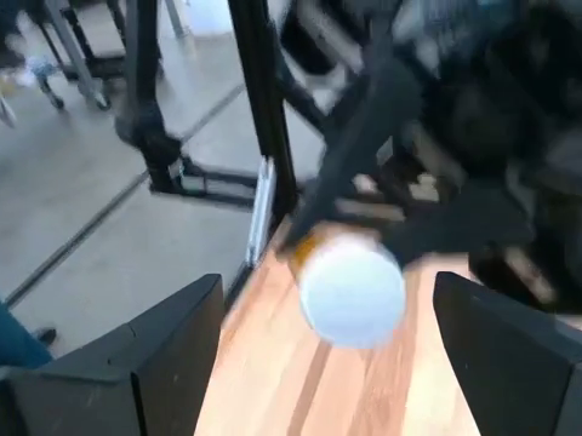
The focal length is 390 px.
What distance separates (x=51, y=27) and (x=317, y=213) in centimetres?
313.6

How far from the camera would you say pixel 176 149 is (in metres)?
0.674

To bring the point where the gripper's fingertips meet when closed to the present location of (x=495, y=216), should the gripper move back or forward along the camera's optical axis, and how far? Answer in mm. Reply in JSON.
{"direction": "forward", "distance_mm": 40}

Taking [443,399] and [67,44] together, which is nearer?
[443,399]

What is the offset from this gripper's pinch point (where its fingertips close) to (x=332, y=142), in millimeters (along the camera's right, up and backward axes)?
(11, 54, -73)

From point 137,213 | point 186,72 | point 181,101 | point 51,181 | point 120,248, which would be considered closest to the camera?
point 120,248

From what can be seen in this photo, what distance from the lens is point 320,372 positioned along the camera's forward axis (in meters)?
0.441

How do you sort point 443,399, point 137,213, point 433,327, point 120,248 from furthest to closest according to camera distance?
1. point 137,213
2. point 120,248
3. point 433,327
4. point 443,399

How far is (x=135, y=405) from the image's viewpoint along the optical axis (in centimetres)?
6.5

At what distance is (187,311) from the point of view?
86 millimetres

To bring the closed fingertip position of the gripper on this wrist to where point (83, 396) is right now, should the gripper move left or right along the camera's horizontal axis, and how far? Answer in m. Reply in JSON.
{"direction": "left", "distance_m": 0.036}

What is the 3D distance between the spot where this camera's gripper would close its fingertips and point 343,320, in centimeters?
1.1

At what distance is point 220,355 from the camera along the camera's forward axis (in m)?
0.474

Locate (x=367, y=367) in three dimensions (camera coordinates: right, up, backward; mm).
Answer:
(85, -166, -437)

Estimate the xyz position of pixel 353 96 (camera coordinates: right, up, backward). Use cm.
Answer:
(2.5, 5.0, -16.3)

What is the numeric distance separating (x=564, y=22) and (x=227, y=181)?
0.628 meters

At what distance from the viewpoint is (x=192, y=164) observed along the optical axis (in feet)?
2.400

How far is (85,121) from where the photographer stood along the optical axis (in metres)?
2.872

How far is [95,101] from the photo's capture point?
2.970 m

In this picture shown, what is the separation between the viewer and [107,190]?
216.2 centimetres

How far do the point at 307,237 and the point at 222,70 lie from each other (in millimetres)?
3362

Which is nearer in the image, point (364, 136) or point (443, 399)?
point (364, 136)

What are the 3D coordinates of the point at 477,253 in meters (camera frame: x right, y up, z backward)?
(0.073, -0.014, -0.155)

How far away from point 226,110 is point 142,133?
219.1 centimetres

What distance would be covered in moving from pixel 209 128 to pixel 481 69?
252.8cm

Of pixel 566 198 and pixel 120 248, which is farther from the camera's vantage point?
pixel 120 248

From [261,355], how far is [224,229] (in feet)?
4.462
